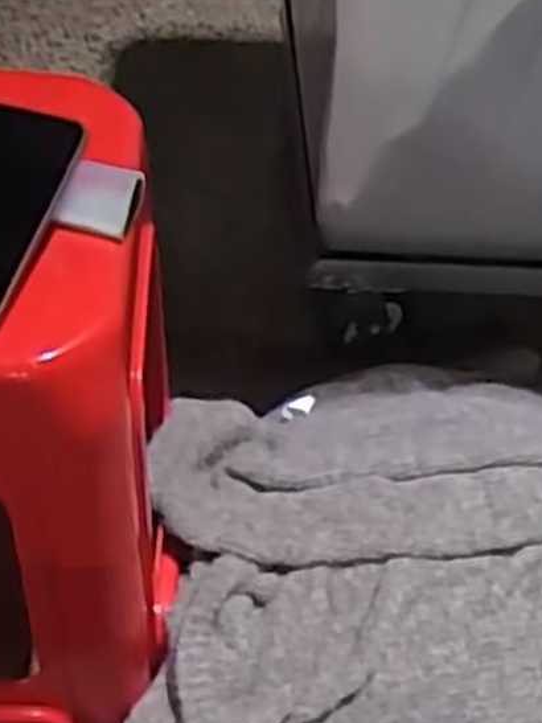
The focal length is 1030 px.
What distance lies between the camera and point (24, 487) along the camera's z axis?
0.59 metres

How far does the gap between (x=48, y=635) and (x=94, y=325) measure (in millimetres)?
230

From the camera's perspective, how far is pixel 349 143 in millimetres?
1012

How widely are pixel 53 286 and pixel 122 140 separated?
170 millimetres

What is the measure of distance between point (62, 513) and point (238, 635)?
0.785 ft

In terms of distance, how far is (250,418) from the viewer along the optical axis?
3.126 feet

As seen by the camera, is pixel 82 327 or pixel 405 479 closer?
pixel 82 327

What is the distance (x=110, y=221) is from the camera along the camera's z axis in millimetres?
621

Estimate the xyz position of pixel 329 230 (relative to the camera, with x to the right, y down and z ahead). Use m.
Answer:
(0.060, -0.134, 1.094)

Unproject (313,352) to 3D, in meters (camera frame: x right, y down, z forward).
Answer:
(0.050, -0.010, 1.233)

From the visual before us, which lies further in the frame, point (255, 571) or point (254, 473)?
point (254, 473)

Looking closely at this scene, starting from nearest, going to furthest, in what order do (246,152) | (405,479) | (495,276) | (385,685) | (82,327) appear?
(82,327), (385,685), (405,479), (495,276), (246,152)

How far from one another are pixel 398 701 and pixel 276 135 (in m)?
0.75

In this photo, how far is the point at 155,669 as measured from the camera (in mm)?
791

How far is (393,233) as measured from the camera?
3.571 feet

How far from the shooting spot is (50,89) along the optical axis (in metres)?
0.73

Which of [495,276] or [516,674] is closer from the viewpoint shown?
[516,674]

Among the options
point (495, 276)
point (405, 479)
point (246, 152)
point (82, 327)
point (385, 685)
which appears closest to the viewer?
point (82, 327)

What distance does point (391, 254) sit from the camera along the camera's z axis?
1.11 meters

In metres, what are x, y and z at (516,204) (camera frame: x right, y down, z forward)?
(0.244, -0.155, 1.073)

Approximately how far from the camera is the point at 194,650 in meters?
0.77

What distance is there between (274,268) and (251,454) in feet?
1.32

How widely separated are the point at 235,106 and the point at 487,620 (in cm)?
81.5
